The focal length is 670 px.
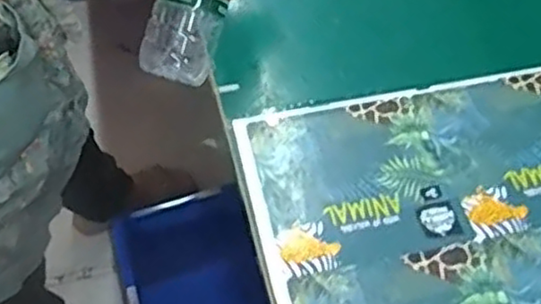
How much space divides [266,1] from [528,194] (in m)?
0.301

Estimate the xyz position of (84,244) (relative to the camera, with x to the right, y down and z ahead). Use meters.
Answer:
(-0.356, 0.173, 1.299)

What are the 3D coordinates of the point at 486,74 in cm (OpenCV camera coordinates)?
(19.1, -7.0, 60.4)

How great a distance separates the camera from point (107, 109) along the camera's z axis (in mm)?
1441

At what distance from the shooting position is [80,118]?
91.5 cm

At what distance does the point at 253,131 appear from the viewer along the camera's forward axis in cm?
56.6

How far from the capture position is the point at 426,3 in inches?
25.97

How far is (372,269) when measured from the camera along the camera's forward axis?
19.59 inches

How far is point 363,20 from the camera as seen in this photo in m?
0.647

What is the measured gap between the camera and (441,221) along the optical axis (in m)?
0.520

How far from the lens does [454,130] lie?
568 mm

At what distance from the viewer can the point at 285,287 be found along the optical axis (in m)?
0.488

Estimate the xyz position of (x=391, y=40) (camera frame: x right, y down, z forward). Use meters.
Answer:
(0.113, -0.106, 0.629)
